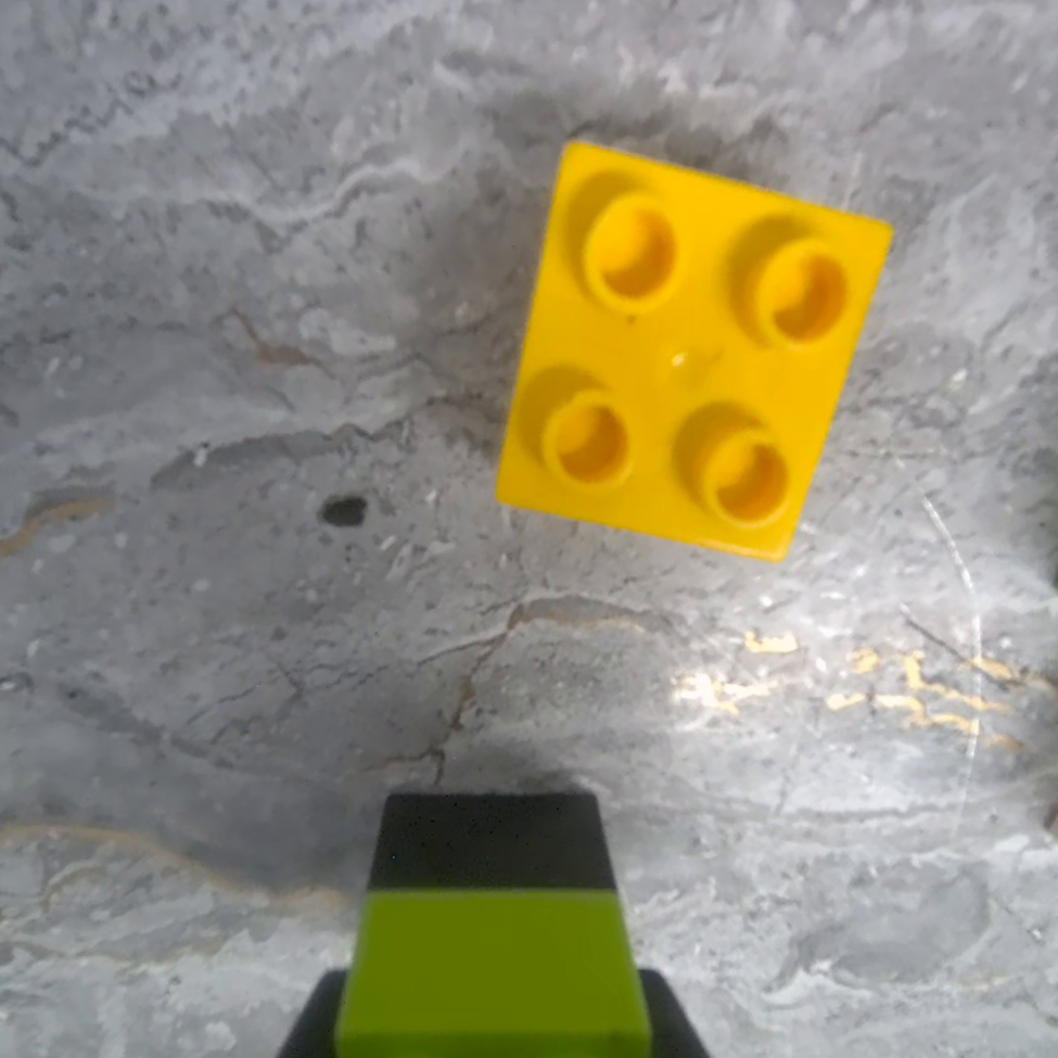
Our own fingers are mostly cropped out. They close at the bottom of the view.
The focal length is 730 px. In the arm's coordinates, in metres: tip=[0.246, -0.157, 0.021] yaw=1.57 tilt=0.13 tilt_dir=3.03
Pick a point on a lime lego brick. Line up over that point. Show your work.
Lime lego brick: at (495, 1025)
Where the gripper would land: (500, 1025)
Offset right in the picture: about -0.001 m
Offset up in the picture: about 0.020 m
Picture right, in the arm's axes = (cos(yaw), sin(yaw)) = (cos(1.57), sin(1.57)) = (0.001, 1.000)
Picture up, in the arm's axes = (-sin(yaw), cos(yaw)) = (-1.000, 0.001)
Move = offset right * picture right + offset up * picture up = -0.001 * (0.001, 1.000) + 0.020 * (-1.000, 0.001) = (-0.020, -0.001) m
Goal = tip + move = (0.246, -0.157) + (-0.020, -0.001) = (0.226, -0.158) m
Distance to move = sqrt((-0.020)^2 + (-0.001)^2) = 0.02002 m
Already lined up (within 0.02 m)? 0.02002 >= 0.02, so no
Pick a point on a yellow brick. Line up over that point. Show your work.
Yellow brick: at (704, 289)
Where the gripper would land: (500, 1025)
Offset right in the picture: about 0.018 m
Offset up in the picture: about 0.083 m
Picture right, in the arm's axes = (cos(yaw), sin(yaw)) = (cos(1.57), sin(1.57)) = (0.001, 1.000)
Picture up, in the arm's axes = (-sin(yaw), cos(yaw)) = (-1.000, 0.001)
Move = offset right * picture right + offset up * picture up = 0.018 * (0.001, 1.000) + 0.083 * (-1.000, 0.001) = (-0.083, 0.018) m
Goal = tip + move = (0.246, -0.157) + (-0.083, 0.018) = (0.163, -0.139) m
Distance to move = sqrt((-0.083)^2 + 0.018^2) = 0.085 m
Already lined up (within 0.02 m)? 0.085 >= 0.02, so no
